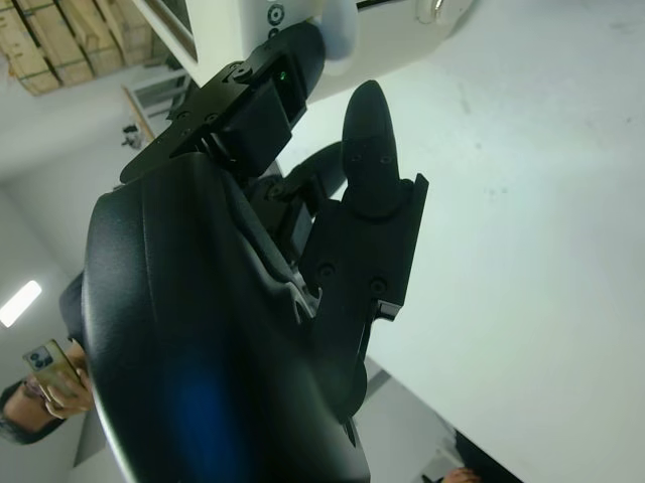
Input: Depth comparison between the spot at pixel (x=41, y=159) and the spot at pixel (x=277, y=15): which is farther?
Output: The spot at pixel (x=41, y=159)
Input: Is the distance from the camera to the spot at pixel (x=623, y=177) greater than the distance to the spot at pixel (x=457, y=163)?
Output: No
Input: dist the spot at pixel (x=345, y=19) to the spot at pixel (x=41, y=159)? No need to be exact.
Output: 391 centimetres
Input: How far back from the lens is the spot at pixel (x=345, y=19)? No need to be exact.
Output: 12 centimetres
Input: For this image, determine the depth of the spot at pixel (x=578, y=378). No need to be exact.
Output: 26 centimetres
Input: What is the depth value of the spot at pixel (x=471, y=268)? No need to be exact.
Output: 30 centimetres
